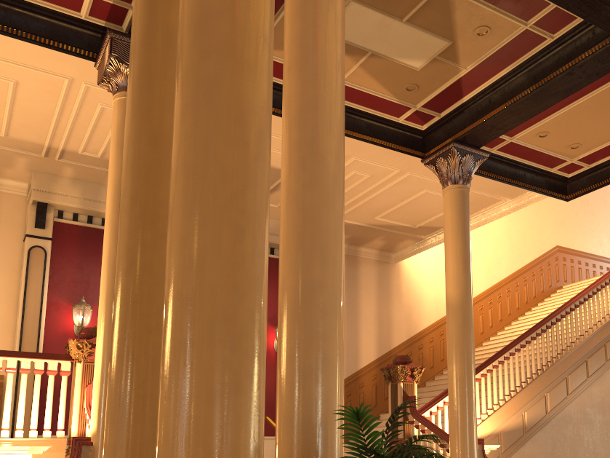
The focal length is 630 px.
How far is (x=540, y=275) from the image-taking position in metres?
16.5

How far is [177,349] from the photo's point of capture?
2005 millimetres

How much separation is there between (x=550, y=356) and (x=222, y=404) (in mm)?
9683

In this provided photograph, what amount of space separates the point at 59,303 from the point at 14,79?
12.2 ft

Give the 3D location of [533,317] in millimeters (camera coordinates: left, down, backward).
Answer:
(-5545, 2086, -14863)

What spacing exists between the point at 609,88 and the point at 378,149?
3.19 metres

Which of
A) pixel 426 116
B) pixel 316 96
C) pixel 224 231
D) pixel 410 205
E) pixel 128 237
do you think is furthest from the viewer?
pixel 410 205

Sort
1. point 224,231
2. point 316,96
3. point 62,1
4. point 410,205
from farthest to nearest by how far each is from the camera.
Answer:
point 410,205 → point 62,1 → point 316,96 → point 224,231

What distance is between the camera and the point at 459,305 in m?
7.94

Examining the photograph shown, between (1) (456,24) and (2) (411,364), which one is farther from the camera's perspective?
(2) (411,364)

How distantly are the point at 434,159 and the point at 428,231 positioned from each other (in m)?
4.27

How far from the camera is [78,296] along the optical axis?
10.6 meters

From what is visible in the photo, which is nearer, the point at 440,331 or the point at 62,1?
the point at 62,1

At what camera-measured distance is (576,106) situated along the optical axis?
8.21 metres

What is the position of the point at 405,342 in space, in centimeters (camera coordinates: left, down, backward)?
(-225, 249, -1371)

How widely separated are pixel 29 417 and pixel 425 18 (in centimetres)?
777

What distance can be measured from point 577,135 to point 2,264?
8867 millimetres

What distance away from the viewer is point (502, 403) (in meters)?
9.53

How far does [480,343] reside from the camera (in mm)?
14776

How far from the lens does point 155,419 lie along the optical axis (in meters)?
2.61

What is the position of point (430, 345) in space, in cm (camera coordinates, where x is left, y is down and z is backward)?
(-288, 261, -1402)

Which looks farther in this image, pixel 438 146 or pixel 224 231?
pixel 438 146

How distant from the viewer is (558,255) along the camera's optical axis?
55.8 ft
